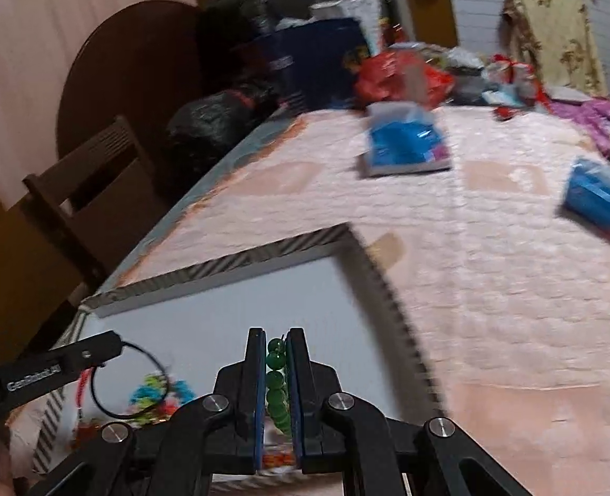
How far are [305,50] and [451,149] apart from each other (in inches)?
19.08

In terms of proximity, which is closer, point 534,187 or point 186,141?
point 534,187

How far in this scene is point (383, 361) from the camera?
24.2 centimetres

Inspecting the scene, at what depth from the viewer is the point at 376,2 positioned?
82.8cm

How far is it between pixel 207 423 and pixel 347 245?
0.287 metres

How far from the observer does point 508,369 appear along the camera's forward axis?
208 mm

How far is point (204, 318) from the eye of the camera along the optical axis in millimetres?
314

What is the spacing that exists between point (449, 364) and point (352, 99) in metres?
0.752

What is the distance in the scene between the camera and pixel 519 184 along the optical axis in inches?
15.60

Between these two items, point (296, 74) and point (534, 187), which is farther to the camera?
point (296, 74)

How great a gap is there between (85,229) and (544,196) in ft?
3.010

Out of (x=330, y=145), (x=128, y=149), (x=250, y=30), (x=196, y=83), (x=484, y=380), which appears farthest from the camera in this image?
(x=196, y=83)

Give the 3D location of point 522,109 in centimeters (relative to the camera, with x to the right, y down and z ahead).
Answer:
(54.9, -33.8, 61.6)

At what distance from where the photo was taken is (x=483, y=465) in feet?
0.174

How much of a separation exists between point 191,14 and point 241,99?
0.675 meters

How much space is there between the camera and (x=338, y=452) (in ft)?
0.216

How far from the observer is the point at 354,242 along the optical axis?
0.325 m

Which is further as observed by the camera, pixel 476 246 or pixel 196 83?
pixel 196 83

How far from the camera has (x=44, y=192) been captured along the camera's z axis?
54.1cm

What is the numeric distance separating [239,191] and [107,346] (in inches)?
15.30

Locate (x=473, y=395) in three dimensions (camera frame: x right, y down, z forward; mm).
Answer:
(129, 107, 201)

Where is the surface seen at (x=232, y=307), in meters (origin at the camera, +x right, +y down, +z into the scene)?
(-0.072, 0.061, 0.319)

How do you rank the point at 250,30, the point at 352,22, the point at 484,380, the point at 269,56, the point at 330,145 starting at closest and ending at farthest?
the point at 484,380, the point at 330,145, the point at 352,22, the point at 269,56, the point at 250,30
